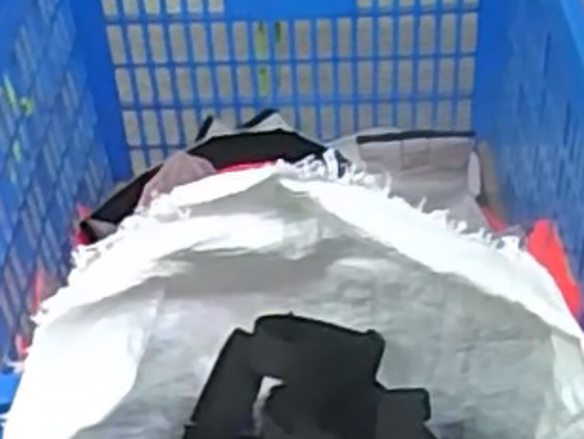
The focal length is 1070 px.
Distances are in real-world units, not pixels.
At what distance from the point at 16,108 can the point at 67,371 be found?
22.63 inches

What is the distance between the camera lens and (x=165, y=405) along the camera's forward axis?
72.4 centimetres

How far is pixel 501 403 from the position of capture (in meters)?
0.686

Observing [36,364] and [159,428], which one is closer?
[36,364]

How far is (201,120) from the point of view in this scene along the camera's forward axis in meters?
1.495

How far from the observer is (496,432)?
70.1cm

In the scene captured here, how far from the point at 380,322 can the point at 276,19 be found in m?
0.771

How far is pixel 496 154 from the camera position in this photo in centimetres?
141.1

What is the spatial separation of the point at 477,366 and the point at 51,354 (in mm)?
260

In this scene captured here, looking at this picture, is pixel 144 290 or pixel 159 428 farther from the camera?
pixel 159 428

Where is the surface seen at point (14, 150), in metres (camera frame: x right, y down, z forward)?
(-0.287, -0.072, 1.118)

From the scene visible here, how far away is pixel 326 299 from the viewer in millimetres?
690

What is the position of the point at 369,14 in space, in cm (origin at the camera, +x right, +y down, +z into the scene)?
(10.1, -26.6, 137.8)

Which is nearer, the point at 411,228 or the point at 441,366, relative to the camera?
the point at 411,228

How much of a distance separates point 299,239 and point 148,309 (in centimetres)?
10.4

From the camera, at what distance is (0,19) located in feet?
3.646

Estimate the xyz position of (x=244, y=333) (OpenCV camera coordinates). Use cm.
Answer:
(-3.0, 7.3, 68.9)

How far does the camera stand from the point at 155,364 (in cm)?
70.4

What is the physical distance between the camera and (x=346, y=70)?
1.441 m

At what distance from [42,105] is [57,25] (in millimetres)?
121

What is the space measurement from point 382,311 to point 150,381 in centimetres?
16.0
